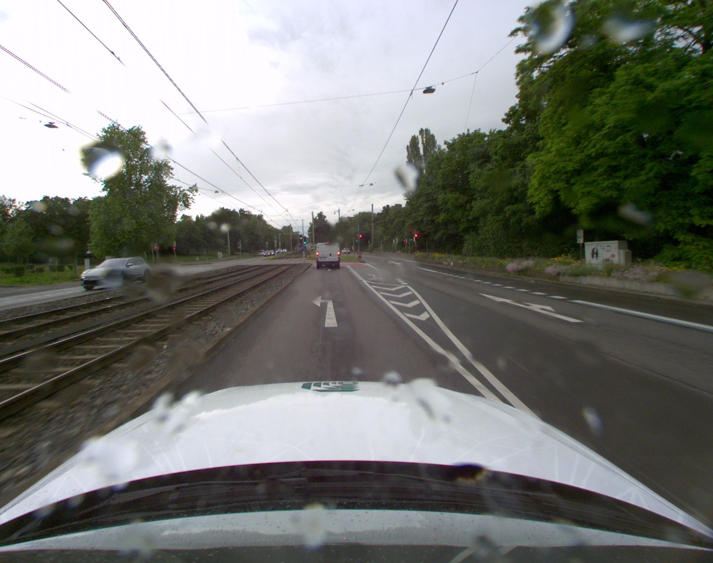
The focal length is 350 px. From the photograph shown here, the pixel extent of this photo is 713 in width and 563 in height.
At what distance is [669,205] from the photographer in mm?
15669

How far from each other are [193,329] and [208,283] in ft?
42.7

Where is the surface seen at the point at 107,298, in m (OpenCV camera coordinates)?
(-10.04, 0.70, 13.15)

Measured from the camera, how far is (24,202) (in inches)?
2362

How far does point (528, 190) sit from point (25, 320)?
23.8m

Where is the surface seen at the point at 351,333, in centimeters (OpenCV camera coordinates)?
(-12, 91, 634)

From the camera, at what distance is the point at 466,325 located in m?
7.20

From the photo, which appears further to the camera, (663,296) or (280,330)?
(663,296)

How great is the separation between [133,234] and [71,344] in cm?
3367

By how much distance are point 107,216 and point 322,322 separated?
1519 inches

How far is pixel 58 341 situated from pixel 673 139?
20.0 meters

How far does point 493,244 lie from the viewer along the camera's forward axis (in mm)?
29414

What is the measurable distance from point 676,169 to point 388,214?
56835 mm

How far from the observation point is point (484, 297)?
11.4 meters

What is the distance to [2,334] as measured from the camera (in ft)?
21.7

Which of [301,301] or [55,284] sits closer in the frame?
[301,301]

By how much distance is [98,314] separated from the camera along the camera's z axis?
9.60 m

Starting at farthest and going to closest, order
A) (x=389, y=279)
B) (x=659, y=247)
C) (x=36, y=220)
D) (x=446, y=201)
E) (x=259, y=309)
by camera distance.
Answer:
1. (x=36, y=220)
2. (x=446, y=201)
3. (x=659, y=247)
4. (x=389, y=279)
5. (x=259, y=309)

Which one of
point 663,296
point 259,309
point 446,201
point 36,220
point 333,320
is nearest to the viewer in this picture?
point 333,320

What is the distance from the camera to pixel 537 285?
14.9 meters

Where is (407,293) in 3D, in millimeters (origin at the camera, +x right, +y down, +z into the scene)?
(1704, 387, 12334)

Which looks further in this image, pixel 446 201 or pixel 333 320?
pixel 446 201

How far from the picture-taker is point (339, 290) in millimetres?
13570
